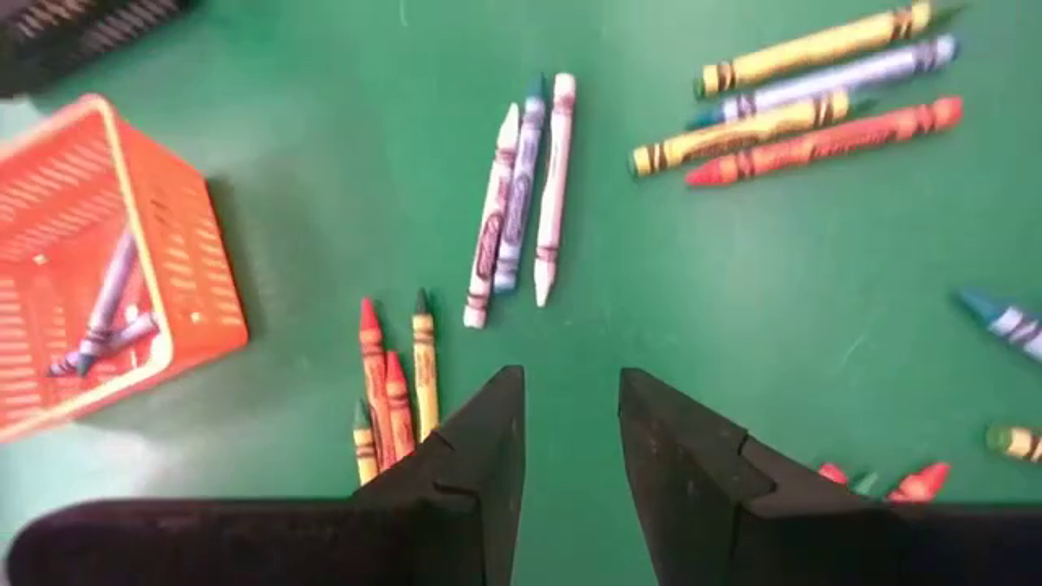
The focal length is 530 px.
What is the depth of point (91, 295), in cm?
26.8
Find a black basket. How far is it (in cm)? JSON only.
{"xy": [59, 33], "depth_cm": 25.2}
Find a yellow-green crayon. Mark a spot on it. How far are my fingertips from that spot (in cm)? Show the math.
Where the fingertips would meet: pixel (574, 390), depth: about 11.0 cm
Yellow-green crayon: pixel (710, 140), depth: about 19.9 cm
Forward = object depth - fingertip depth = 19.9 - 11.0 = 8.9 cm
Right of the fingertips: about 6.0 cm
Down from the fingertips: about -7.9 cm
Distance = sqrt(forward^2 + right^2 + down^2) = sqrt(8.9^2 + 6.0^2 + (-7.9)^2) = 13.3 cm
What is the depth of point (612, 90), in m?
0.215
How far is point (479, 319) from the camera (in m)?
0.216
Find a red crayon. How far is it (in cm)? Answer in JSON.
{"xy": [906, 122], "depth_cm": 18.3}
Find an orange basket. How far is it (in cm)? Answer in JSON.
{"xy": [91, 181], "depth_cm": 24.0}
